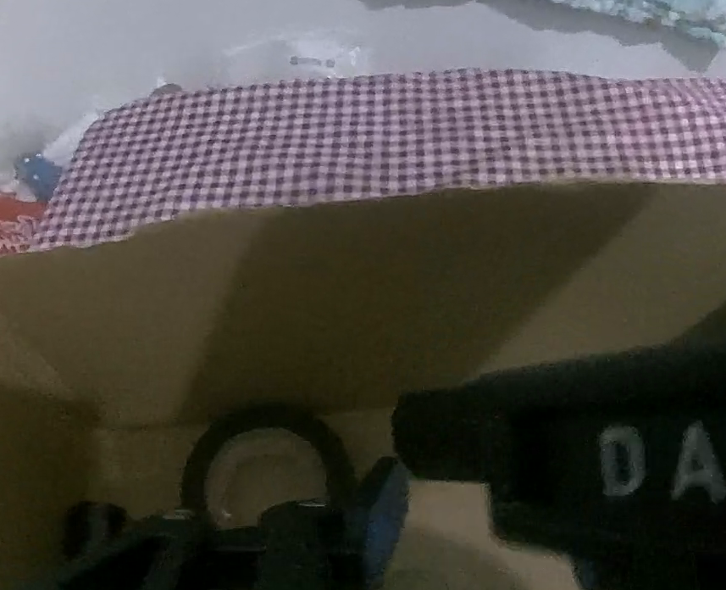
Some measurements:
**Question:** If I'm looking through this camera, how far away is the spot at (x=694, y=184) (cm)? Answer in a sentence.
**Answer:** That's 15.8 centimetres.

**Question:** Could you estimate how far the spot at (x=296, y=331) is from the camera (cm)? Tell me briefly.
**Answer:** 20.1 centimetres from the camera.

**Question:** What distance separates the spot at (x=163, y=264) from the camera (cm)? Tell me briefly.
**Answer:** Roughly 17.4 centimetres from the viewpoint.

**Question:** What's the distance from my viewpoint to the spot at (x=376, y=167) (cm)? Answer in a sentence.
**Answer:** The camera is 31.4 centimetres from the spot at (x=376, y=167).

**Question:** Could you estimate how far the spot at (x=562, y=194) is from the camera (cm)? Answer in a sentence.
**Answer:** I'd say 16.1 centimetres.

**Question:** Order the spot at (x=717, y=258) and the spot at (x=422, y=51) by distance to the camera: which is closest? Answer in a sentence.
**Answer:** The spot at (x=717, y=258) is the nearer one.

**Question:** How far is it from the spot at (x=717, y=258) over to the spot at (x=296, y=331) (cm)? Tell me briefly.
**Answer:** Looks like 14.0 centimetres.

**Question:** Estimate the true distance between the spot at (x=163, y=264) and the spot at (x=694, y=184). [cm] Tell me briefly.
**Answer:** Around 15.1 centimetres, point to point.

